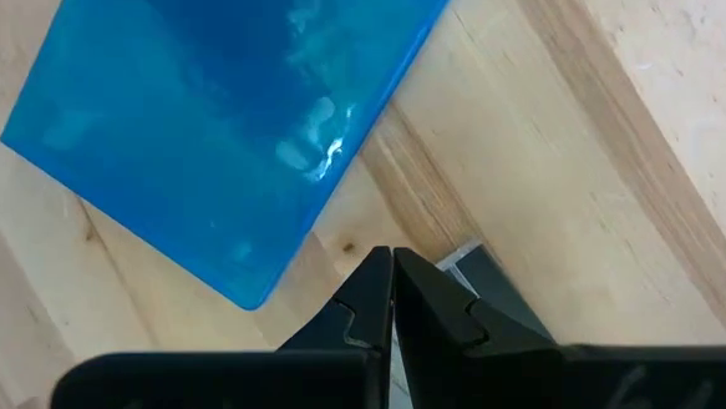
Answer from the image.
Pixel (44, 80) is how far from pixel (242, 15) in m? 0.097
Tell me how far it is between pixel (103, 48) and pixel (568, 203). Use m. 0.201
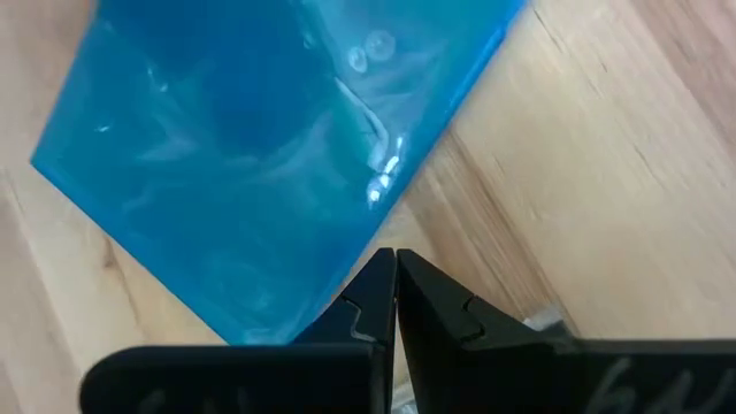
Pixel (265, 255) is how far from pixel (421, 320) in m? 0.072
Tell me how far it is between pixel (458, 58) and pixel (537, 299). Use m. 0.075
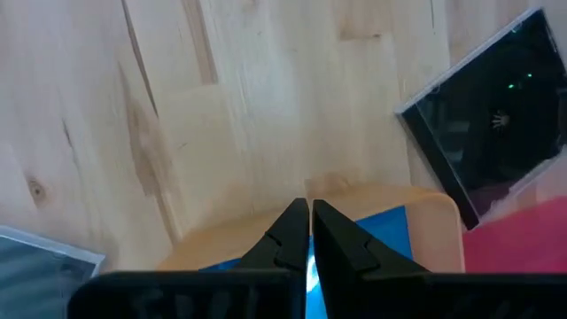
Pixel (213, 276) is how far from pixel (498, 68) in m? 0.279
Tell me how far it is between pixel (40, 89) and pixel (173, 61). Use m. 0.080
